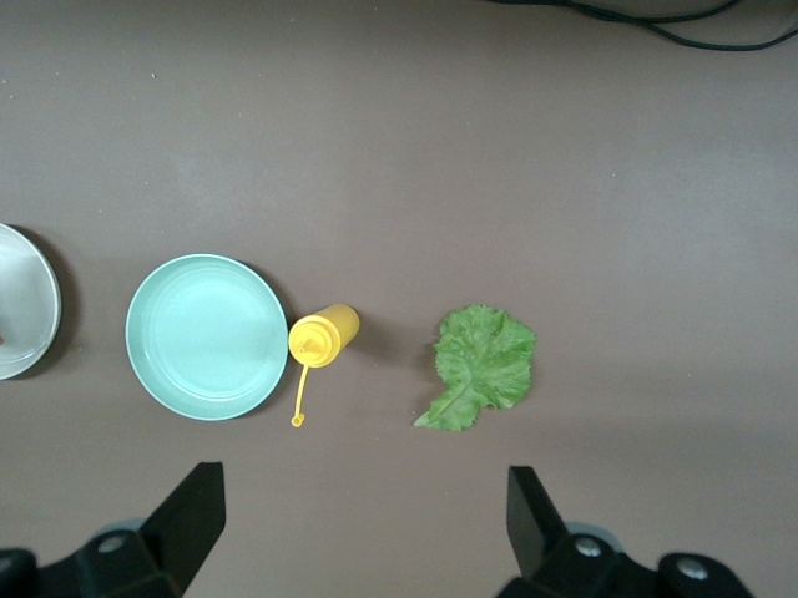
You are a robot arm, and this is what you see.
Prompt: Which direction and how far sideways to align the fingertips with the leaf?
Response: right 10.8 centimetres

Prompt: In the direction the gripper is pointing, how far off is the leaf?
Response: about 38.8 centimetres

